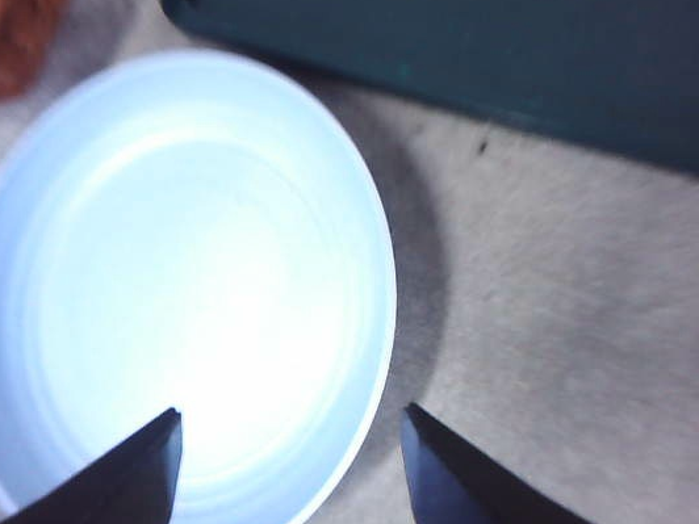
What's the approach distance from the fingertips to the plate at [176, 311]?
4.9 inches

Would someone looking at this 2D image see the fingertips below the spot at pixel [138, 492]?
no

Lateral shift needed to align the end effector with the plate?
left 1.9 inches

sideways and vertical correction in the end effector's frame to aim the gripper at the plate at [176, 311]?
left 1.9 inches, then down 1.2 inches

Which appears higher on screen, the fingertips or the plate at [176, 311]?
the plate at [176, 311]

